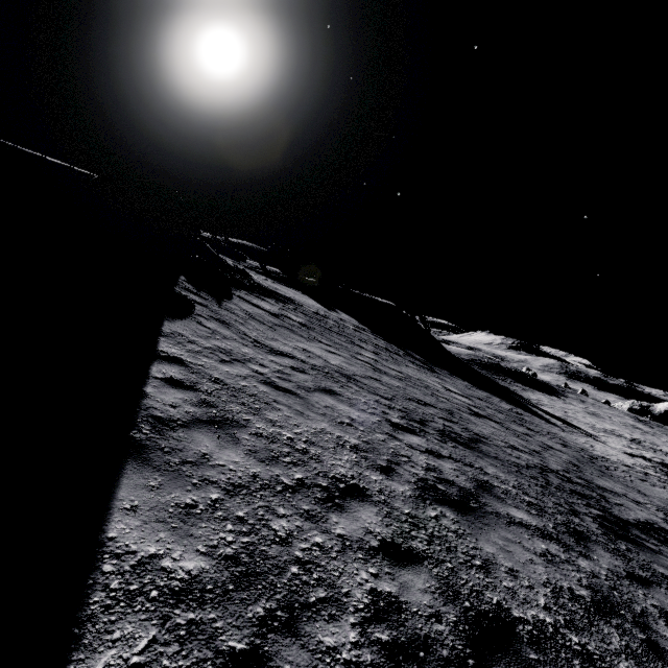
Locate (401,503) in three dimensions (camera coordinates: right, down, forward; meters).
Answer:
(1.04, 2.63, 5.18)

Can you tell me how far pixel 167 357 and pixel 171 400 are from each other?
1.62 m

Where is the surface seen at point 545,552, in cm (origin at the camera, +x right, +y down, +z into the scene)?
(363, 376, 574)

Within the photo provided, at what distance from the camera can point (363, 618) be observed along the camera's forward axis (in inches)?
120

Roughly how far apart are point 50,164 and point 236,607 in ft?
72.2

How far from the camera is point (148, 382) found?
5.23m

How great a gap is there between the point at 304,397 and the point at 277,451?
8.67 ft

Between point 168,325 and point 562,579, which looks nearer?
point 562,579

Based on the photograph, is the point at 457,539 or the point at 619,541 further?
the point at 619,541

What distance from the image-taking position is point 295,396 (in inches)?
294

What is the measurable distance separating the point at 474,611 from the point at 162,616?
3294 millimetres

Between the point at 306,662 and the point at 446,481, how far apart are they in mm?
4903

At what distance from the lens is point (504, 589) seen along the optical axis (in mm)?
4328

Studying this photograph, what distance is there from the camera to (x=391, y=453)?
269 inches

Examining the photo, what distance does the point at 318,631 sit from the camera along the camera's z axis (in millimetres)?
2748

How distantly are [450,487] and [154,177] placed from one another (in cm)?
1682

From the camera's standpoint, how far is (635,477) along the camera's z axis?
1741cm

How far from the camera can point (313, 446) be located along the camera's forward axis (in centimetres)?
568

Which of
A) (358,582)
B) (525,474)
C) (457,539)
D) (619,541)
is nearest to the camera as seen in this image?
(358,582)

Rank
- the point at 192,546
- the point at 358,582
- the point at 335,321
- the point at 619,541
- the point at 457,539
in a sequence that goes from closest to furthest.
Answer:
the point at 192,546 → the point at 358,582 → the point at 457,539 → the point at 619,541 → the point at 335,321

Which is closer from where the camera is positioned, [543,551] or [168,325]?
[543,551]

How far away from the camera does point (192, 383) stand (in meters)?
5.85

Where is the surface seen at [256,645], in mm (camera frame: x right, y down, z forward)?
(-570, 2285, 2449)
